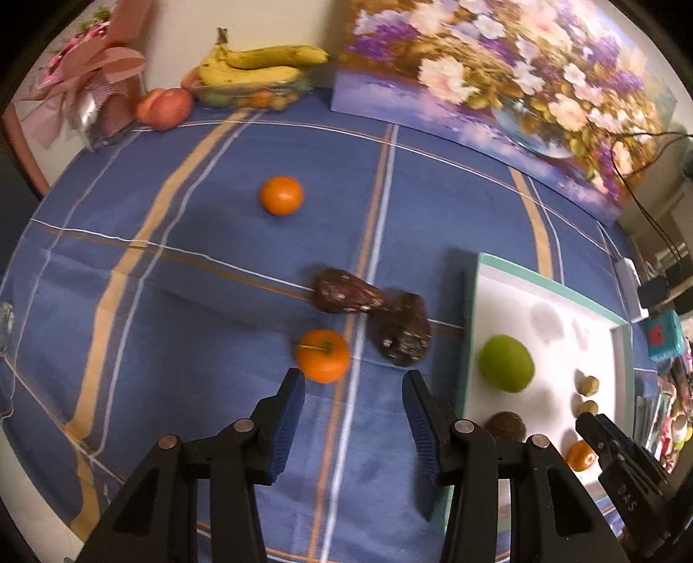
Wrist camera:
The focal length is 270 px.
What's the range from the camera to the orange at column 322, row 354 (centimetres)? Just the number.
16.1
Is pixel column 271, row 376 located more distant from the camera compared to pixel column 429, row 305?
no
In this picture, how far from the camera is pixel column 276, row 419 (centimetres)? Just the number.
7.4
